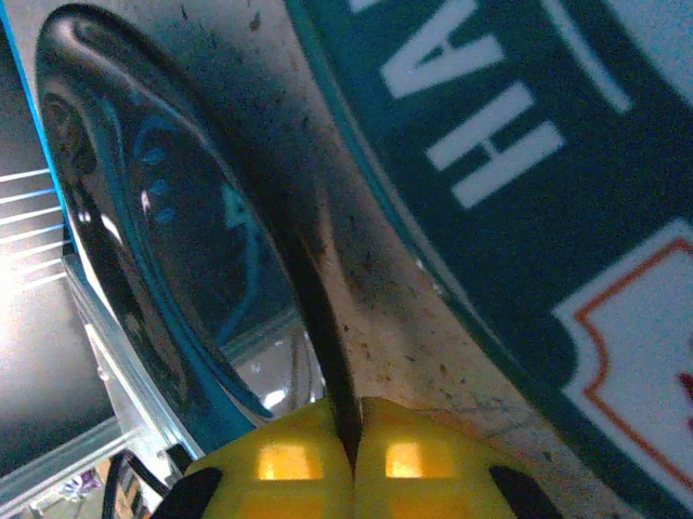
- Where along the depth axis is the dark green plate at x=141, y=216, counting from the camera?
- 14.7 centimetres
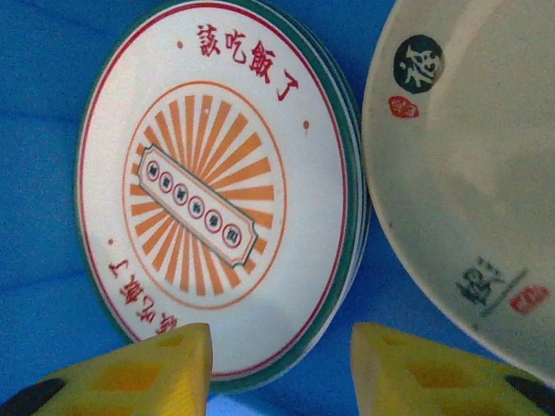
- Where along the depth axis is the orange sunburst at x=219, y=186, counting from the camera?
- 17.0 centimetres
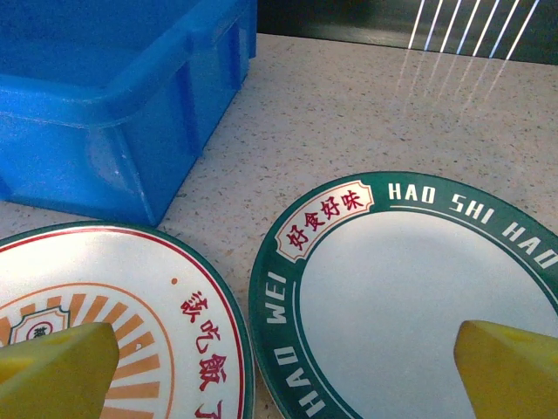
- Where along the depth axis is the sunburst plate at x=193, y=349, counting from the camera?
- 15.6 centimetres
